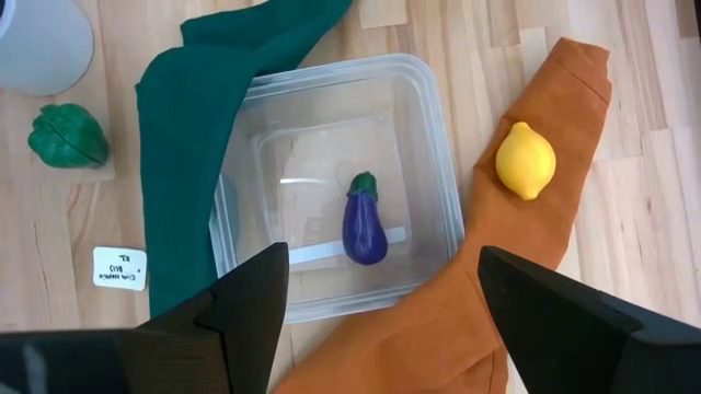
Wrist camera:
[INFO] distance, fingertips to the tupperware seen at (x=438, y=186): 16 cm
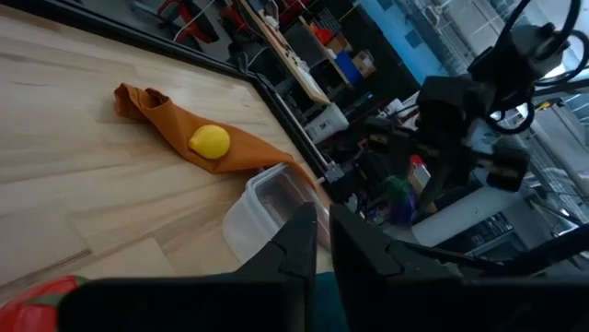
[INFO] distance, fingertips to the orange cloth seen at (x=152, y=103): 28 cm
